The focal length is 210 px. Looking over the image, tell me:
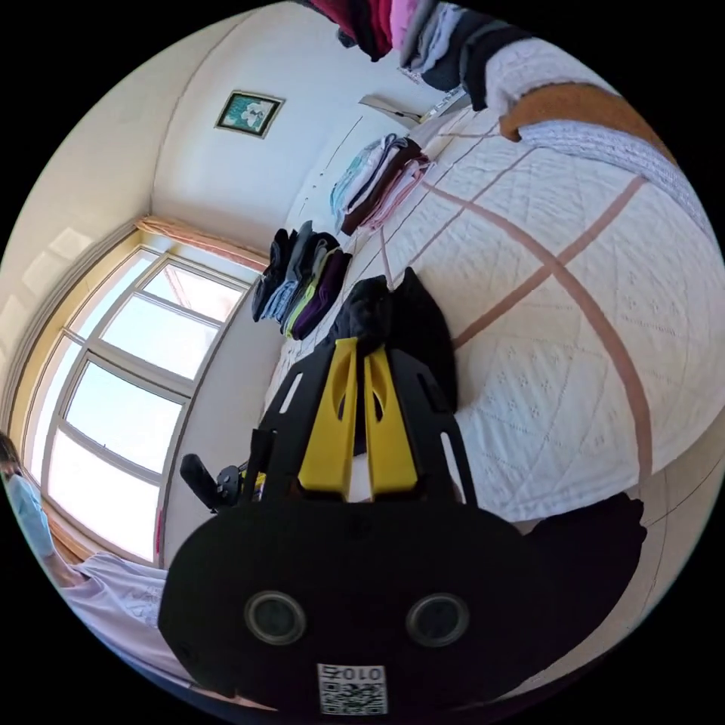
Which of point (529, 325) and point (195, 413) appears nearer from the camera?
point (529, 325)

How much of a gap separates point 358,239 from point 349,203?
0.256 meters

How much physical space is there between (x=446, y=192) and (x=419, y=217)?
2.80 inches

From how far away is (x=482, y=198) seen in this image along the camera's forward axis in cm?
19.0

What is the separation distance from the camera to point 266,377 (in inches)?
55.39

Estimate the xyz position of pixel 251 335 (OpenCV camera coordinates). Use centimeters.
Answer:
(-87.2, -26.7, 153.3)

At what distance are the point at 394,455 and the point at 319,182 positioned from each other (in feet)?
7.055

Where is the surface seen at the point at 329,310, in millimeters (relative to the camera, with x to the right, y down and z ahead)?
(-104, -188, 658)

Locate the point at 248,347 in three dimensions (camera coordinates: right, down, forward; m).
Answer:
(-0.864, -0.165, 1.477)

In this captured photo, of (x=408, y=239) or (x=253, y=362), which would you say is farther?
(x=253, y=362)

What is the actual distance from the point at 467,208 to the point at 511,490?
0.319m

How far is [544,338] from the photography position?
0.356 ft

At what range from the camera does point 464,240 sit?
0.202 m

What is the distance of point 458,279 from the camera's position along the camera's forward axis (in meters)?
0.195

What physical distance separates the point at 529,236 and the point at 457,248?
0.310 ft

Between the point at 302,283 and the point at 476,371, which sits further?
the point at 302,283

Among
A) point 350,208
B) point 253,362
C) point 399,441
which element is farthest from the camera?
point 253,362

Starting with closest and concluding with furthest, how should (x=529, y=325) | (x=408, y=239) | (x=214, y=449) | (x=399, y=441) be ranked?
(x=399, y=441), (x=529, y=325), (x=408, y=239), (x=214, y=449)

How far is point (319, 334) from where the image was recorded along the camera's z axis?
62.8 centimetres

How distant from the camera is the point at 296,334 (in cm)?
83.2

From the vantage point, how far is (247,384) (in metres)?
1.339

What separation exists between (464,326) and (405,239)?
0.271 meters

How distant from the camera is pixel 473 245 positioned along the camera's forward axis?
18.8 centimetres
